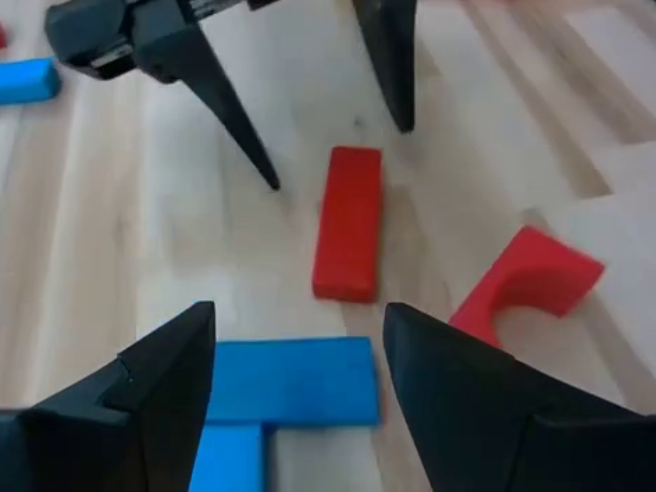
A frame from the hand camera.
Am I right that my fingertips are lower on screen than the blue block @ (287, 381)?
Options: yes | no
no
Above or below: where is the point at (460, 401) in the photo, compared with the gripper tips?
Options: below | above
below
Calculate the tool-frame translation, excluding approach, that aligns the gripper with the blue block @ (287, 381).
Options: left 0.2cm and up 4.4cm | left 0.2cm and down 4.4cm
left 0.2cm and down 4.4cm
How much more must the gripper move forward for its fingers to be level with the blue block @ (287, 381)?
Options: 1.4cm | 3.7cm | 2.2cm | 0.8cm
3.7cm
